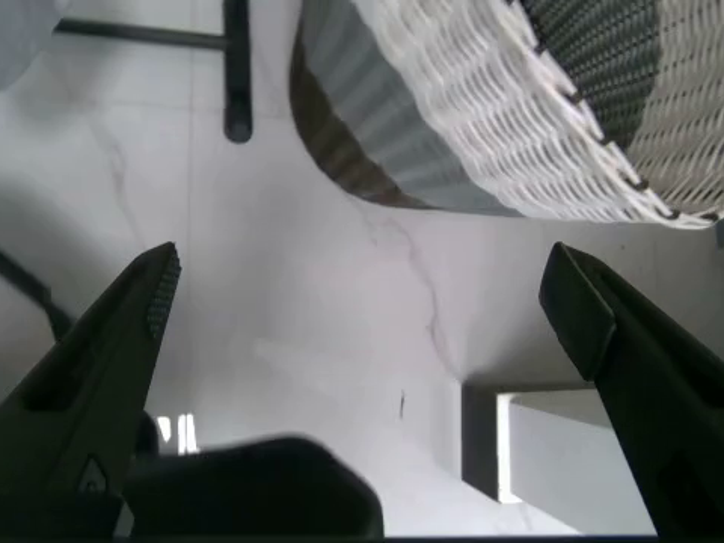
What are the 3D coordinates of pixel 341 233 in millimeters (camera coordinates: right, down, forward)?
(-30, -58, 731)

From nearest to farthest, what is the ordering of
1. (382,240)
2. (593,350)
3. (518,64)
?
(593,350) → (518,64) → (382,240)

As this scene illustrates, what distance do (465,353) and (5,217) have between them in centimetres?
67.8

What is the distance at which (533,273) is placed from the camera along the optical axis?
83.4 centimetres

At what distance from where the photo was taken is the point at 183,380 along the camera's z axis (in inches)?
25.58

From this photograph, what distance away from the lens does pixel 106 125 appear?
63.0 cm

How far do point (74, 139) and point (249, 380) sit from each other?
0.401 m

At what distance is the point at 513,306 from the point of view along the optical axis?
82.0cm

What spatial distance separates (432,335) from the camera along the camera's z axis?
770 mm

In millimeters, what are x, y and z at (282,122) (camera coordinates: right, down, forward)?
(-116, -218, 710)

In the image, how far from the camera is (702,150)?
42.1cm

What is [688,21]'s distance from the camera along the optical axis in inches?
19.13

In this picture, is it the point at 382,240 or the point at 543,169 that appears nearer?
the point at 543,169

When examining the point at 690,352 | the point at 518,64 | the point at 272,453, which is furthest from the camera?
the point at 518,64

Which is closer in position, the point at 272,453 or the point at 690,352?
the point at 690,352

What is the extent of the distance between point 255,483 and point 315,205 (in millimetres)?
552

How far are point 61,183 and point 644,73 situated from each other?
0.698 metres

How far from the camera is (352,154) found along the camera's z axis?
611 mm

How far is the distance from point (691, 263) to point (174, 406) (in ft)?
3.089

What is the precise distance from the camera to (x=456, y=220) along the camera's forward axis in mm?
791

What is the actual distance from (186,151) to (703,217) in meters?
0.588

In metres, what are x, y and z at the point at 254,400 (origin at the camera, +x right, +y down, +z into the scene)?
(-0.151, 0.181, 0.679)

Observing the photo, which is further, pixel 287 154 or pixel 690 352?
pixel 287 154
